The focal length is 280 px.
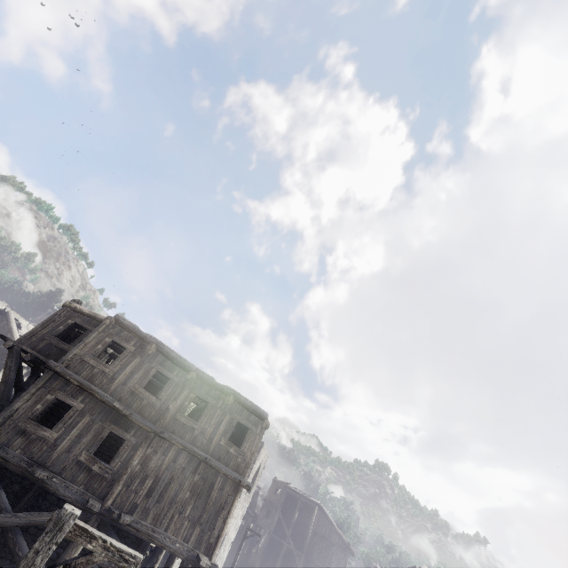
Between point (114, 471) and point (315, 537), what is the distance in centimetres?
3944

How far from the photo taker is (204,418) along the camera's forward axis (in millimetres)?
12930

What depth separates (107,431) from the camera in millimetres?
11039

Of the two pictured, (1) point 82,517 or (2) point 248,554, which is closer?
(1) point 82,517

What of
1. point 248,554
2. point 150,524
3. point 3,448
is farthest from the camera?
point 248,554

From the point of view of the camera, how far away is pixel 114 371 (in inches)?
474

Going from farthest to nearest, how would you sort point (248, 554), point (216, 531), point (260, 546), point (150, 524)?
point (260, 546) > point (248, 554) > point (216, 531) > point (150, 524)

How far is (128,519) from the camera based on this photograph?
991 centimetres

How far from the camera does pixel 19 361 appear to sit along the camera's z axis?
40.9 feet

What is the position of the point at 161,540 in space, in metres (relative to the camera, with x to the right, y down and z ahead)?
(-4.53, 9.46, 10.46)

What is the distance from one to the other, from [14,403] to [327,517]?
42.9 m

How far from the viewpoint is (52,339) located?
13.2 m

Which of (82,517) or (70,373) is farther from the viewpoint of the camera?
(70,373)

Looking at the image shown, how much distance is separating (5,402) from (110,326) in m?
4.81

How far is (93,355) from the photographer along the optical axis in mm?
11852

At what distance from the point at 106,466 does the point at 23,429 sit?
310cm

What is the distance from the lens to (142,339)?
13.1 meters

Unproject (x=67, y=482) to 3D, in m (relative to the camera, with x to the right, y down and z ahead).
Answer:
(-7.56, 6.91, 9.90)

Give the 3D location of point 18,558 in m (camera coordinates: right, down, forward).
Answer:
(-8.23, 8.50, 8.79)

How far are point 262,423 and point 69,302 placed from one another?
11.3 metres

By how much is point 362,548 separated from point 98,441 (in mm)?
48779

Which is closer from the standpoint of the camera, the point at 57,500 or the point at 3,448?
the point at 3,448

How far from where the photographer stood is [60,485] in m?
9.78
